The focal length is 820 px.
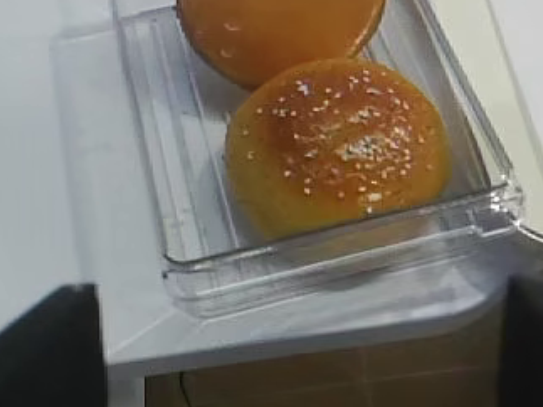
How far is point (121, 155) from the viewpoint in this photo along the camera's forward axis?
38.1 centimetres

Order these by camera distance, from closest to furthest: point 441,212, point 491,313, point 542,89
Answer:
point 441,212 < point 491,313 < point 542,89

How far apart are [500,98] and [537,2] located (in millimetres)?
67

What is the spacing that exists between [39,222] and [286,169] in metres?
0.120

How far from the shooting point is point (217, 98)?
395mm

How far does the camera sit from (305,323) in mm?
331

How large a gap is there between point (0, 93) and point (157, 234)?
0.117 metres

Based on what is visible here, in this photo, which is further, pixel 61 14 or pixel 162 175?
pixel 61 14

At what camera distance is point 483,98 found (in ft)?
1.270

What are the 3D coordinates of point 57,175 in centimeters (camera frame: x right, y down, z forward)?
(-9.7, -1.3, 37.7)

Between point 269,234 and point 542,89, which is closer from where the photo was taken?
point 269,234

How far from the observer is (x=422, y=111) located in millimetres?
340

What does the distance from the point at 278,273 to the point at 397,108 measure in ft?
0.290

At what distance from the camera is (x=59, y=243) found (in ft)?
1.177

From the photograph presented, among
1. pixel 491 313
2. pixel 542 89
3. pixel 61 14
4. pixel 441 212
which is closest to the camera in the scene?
pixel 441 212

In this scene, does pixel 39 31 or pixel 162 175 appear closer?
pixel 162 175

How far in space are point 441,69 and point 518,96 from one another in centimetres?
5.5

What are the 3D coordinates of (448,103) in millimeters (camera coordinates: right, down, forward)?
(75, -43, 348)

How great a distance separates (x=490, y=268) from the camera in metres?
0.340

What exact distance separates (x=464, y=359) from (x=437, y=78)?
801mm

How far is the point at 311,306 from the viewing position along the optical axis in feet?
1.097

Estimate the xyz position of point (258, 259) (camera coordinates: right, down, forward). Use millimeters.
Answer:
(-5, 20, 292)

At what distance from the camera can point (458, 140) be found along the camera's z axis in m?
0.335
